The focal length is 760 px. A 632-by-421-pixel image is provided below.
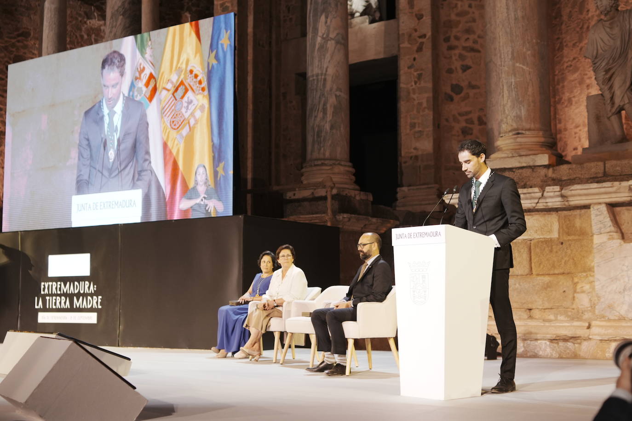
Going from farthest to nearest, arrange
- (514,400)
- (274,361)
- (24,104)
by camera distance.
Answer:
(24,104), (274,361), (514,400)

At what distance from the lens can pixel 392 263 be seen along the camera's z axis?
469 inches

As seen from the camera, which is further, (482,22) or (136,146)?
(482,22)

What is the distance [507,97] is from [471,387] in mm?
4577

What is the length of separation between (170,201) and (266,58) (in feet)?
19.5

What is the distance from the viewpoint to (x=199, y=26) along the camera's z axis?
9398 mm

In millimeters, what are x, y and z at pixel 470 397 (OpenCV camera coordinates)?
(819, 992, 4027)

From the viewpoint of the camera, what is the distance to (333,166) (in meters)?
11.4

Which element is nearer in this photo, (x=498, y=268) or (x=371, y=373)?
(x=498, y=268)

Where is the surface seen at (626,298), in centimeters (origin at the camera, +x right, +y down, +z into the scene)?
(265, 75, 649)

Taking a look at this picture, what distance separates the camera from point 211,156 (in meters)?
9.11

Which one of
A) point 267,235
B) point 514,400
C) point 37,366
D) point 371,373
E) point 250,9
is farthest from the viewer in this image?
point 250,9

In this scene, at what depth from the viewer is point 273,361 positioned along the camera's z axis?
6691 mm

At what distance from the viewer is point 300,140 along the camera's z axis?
48.1 feet

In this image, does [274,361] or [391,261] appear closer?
[274,361]

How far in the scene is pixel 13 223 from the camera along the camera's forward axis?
10.9 meters

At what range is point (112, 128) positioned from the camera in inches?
394

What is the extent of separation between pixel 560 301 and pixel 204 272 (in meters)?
3.90

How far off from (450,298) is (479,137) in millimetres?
8952

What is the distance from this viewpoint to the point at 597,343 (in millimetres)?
6508

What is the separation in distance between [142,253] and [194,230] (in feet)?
2.58

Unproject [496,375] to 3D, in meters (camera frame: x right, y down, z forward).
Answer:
(1.24, 1.13, 5.22)

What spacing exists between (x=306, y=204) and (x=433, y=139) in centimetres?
250
